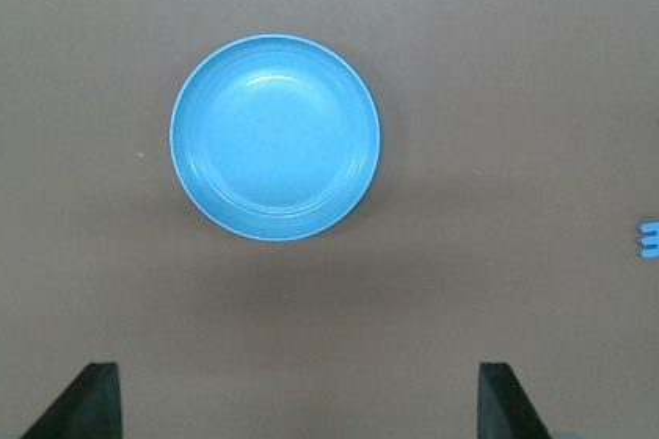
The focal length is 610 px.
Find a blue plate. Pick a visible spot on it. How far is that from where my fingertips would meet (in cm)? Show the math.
Where the fingertips would meet: pixel (300, 376), depth ≈ 16.4 cm
Blue plate: pixel (273, 123), depth ≈ 58.9 cm
Ahead = object depth - fingertip depth = 58.9 - 16.4 = 42.5 cm
Right of the fingertips ≈ -5.3 cm
Down from the fingertips ≈ -8.5 cm
Distance = √(ahead² + right² + down²) = √(42.5² + (-5.3)² + (-8.5)²) = 43.7 cm
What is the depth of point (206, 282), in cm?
61.8
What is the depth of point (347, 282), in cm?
62.3
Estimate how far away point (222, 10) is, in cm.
57.9
